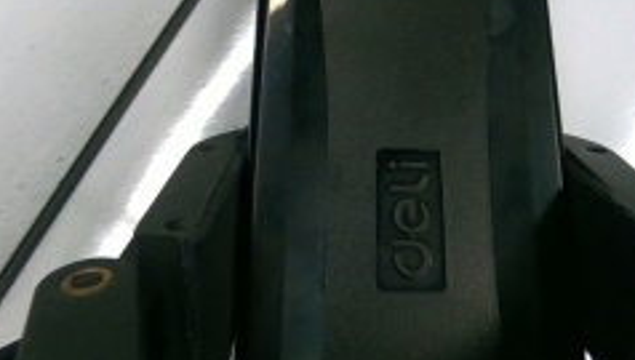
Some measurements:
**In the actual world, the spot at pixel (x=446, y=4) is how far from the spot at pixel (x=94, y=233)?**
82 mm.

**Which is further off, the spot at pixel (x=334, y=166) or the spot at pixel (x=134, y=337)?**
The spot at pixel (x=334, y=166).

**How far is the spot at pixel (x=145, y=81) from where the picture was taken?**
127 mm.

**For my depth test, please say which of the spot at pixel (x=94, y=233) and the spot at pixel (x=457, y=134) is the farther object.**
The spot at pixel (x=94, y=233).

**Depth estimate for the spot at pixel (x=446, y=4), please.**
86 mm.

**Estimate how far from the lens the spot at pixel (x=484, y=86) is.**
83 mm.

